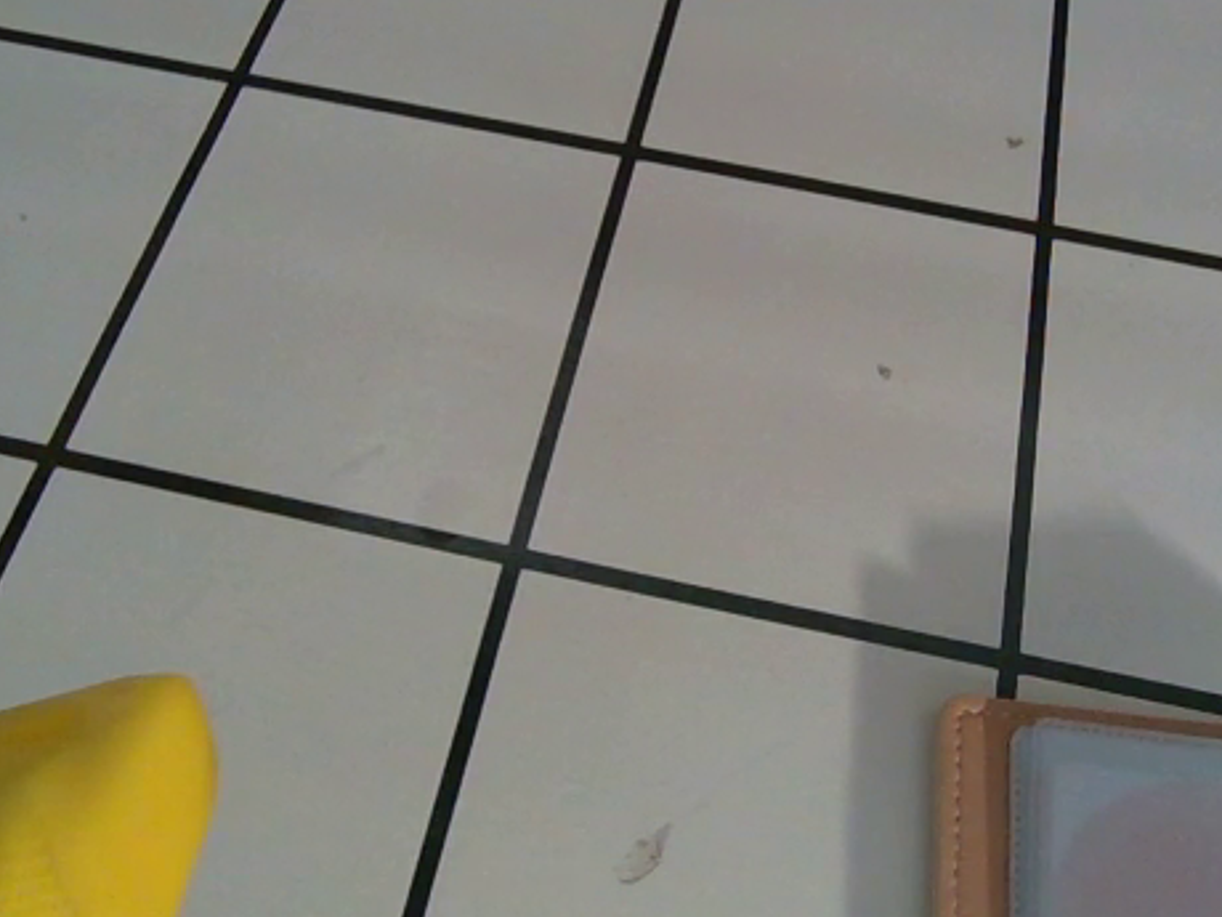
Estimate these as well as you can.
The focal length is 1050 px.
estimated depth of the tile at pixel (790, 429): 22.4 centimetres
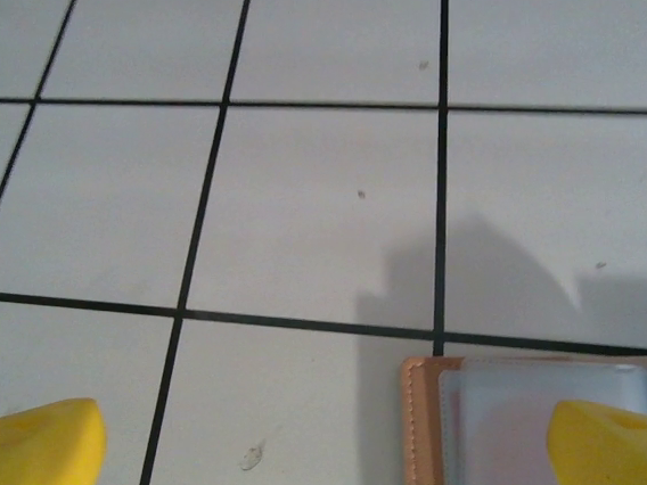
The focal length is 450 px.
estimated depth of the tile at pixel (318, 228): 18.4 centimetres
